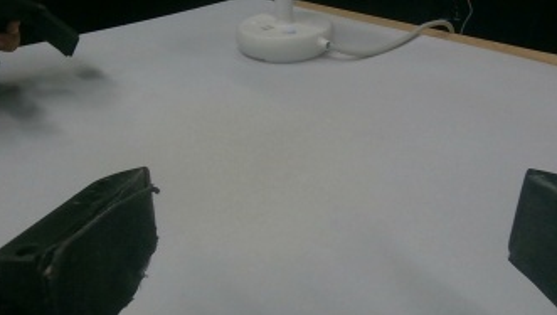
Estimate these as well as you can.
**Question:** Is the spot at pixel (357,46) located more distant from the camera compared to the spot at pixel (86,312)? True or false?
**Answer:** True.

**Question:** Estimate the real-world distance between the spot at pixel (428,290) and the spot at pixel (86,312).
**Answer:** Approximately 6.1 in.

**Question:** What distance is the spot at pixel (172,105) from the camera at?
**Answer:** Approximately 13.4 in.

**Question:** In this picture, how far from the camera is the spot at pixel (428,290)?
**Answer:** Approximately 6.8 in.

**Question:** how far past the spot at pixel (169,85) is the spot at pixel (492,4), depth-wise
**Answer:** Approximately 33.1 in.

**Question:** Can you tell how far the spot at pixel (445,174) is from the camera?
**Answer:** Approximately 9.5 in.

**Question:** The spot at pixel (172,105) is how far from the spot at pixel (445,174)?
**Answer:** Approximately 9.4 in.

